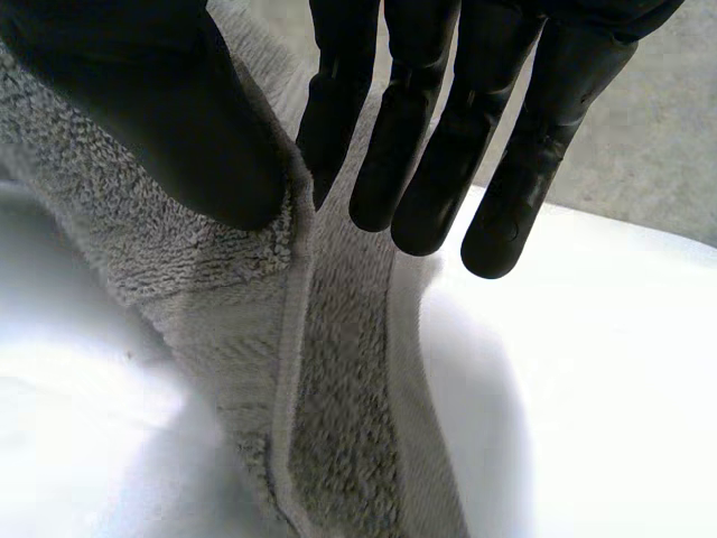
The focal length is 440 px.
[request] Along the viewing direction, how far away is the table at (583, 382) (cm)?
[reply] 18.9 centimeters.
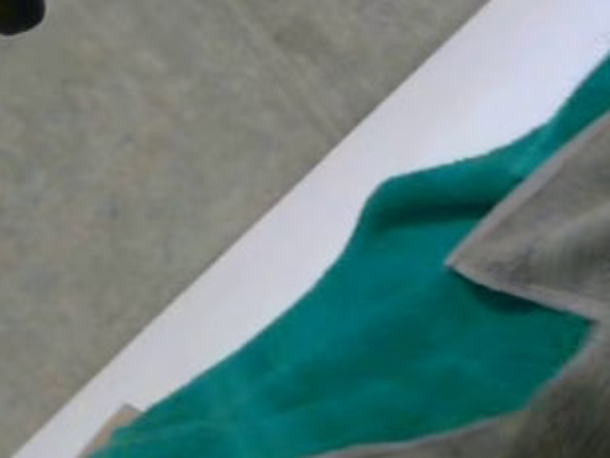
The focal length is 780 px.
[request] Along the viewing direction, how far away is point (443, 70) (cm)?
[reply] 71.7 centimeters.
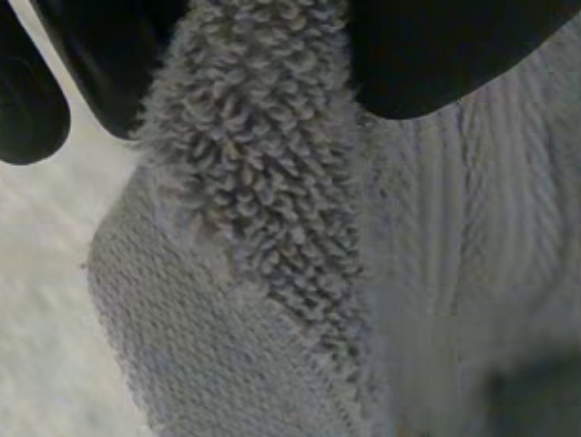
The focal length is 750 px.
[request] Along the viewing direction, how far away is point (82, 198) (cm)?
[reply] 61.1 centimeters.
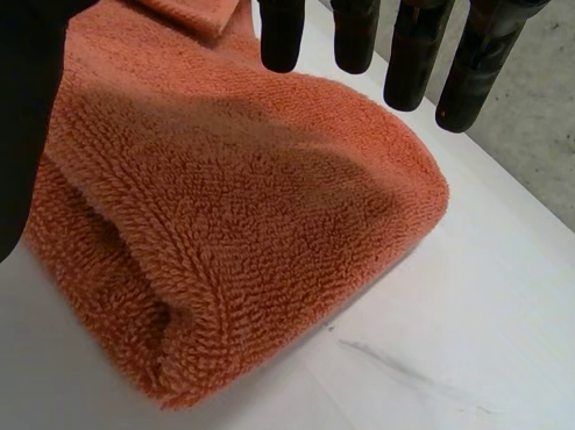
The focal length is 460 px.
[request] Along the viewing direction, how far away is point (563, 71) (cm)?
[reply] 55.9 centimeters.
